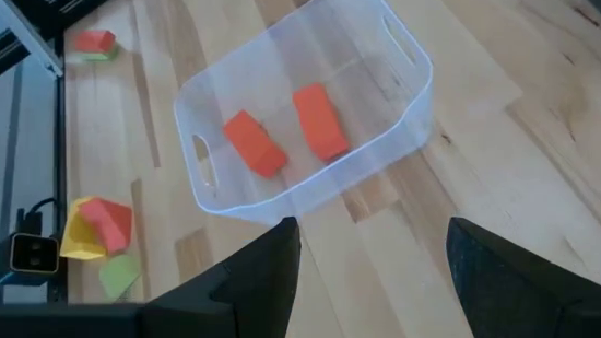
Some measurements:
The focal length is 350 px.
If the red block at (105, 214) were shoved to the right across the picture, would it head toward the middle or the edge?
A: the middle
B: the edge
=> A
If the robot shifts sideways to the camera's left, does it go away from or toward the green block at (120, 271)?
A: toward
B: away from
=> A
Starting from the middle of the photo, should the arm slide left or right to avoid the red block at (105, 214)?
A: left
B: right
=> B
